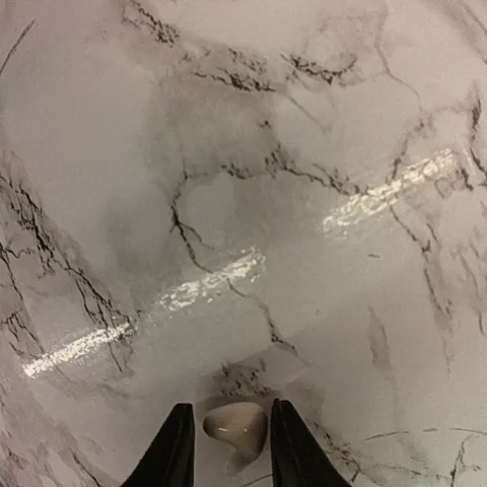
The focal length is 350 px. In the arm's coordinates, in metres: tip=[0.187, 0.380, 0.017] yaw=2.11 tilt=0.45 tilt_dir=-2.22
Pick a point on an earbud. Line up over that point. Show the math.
Earbud: pixel (235, 426)
Going straight down, the gripper lands at: (233, 418)
Error right in the picture ≈ 0.002 m
Error up in the picture ≈ 0.003 m
Picture right, in the arm's axes = (cos(yaw), sin(yaw)) = (cos(2.11), sin(2.11)) = (-0.513, 0.858)
Picture up, in the arm's axes = (-sin(yaw), cos(yaw)) = (-0.858, -0.513)
Move = error right × picture right + error up × picture up = 0.002 × (-0.513, 0.858) + 0.003 × (-0.858, -0.513) = (-0.004, 0.000) m
Target = tip + move = (0.187, 0.380) + (-0.004, 0.000) = (0.183, 0.380) m
Length of the move = √((-0.004)² + 0.000²) = 0.004 m
Lined up already (within 0.02 m)? 0.004 < 0.02, so yes
